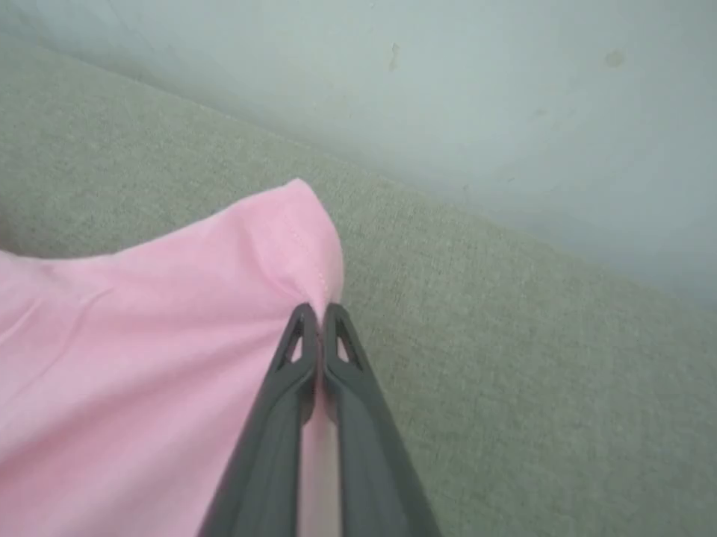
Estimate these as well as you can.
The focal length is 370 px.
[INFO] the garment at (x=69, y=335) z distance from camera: 12 cm.
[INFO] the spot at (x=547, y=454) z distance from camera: 15 cm.
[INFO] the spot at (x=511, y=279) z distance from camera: 20 cm.
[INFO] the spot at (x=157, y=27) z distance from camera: 32 cm.
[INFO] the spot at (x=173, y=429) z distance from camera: 11 cm.
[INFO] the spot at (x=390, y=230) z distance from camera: 20 cm.
